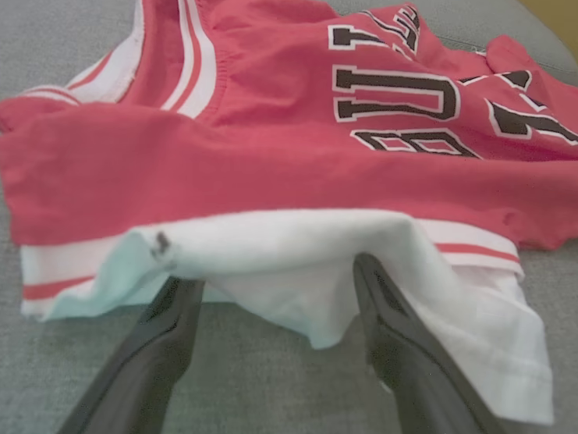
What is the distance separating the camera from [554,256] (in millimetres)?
174

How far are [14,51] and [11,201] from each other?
0.120 meters

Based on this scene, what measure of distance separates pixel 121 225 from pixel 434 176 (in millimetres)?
110

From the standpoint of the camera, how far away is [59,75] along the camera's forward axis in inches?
6.56

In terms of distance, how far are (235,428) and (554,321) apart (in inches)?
5.11

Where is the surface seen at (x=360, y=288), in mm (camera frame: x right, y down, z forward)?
(18, 18, 95)

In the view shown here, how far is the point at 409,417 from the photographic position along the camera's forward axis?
7.2cm

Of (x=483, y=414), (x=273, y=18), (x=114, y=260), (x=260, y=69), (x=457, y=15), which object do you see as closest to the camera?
(x=483, y=414)

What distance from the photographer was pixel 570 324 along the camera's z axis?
0.490 ft

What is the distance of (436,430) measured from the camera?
6.1cm

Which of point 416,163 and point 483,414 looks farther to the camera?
point 416,163

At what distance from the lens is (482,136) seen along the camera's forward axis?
0.621 feet

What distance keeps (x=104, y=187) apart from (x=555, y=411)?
0.160 metres

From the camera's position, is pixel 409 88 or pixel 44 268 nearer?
pixel 44 268

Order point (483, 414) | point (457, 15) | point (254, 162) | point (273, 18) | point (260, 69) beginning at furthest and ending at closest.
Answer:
point (457, 15)
point (273, 18)
point (260, 69)
point (254, 162)
point (483, 414)

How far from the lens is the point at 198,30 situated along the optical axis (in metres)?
0.193

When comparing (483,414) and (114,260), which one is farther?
(114,260)

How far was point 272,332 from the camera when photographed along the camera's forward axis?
11.4 cm

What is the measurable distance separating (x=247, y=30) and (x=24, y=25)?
0.391 ft

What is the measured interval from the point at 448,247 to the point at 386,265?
36 mm

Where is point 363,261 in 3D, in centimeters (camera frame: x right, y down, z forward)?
(1.9, 1.2, 10.0)

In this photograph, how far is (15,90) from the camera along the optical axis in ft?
0.504

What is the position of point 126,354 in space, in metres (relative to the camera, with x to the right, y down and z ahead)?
(-0.031, 0.026, 0.069)
